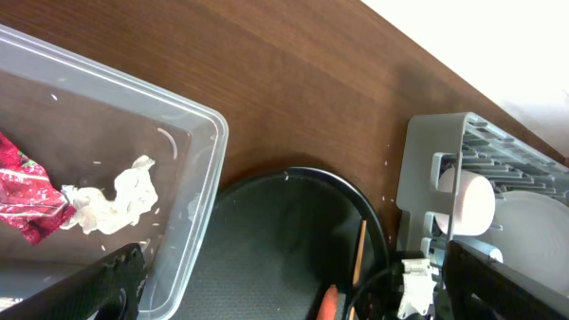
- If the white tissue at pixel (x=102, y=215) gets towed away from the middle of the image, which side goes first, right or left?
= left
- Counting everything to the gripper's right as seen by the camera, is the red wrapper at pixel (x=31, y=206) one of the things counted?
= no
